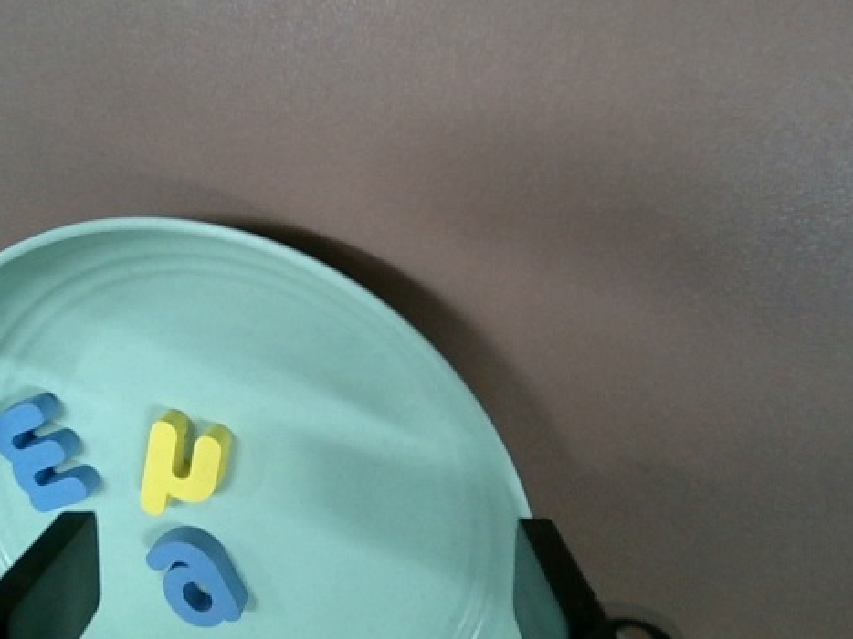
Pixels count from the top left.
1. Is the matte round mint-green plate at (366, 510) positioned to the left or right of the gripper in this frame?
right
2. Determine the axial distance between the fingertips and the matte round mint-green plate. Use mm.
47
